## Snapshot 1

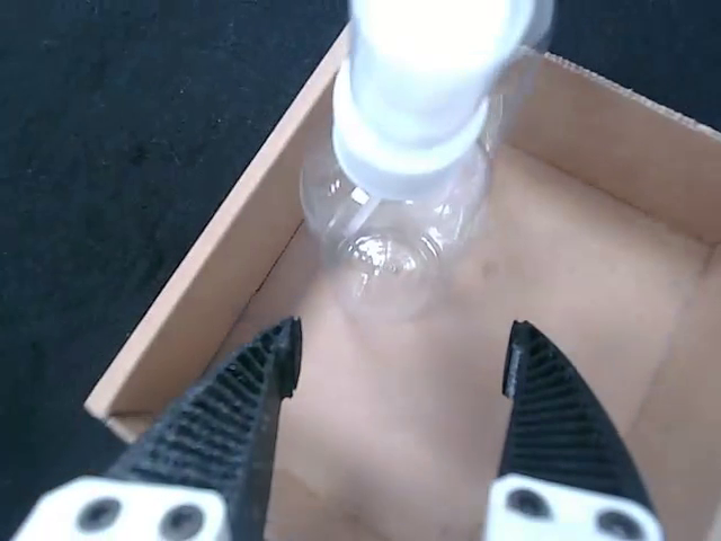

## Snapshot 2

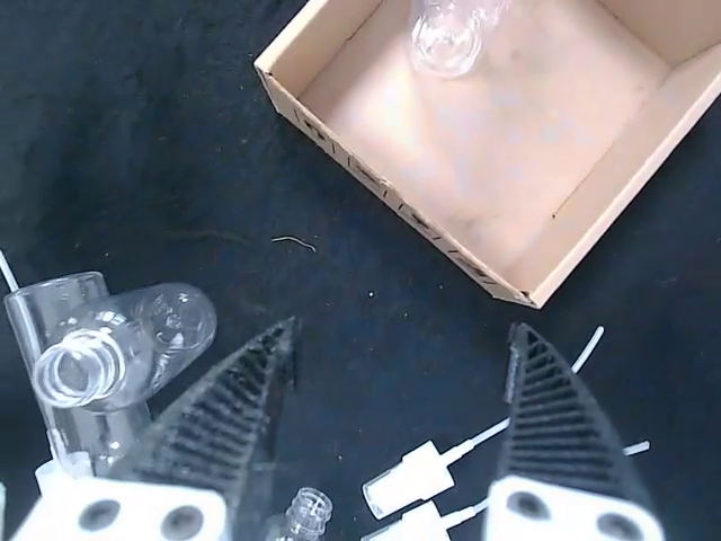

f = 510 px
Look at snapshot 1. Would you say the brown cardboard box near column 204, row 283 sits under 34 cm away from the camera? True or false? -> True.
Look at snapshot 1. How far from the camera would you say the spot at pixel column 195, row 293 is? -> That's 14.7 cm.
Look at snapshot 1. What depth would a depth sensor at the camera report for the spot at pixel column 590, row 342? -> About 17.7 cm.
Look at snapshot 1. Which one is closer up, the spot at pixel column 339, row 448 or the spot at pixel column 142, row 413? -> The spot at pixel column 142, row 413 is closer.
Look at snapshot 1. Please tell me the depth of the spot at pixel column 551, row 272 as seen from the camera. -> I'd say 18.3 cm.
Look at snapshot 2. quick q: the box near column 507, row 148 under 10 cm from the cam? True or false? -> False.
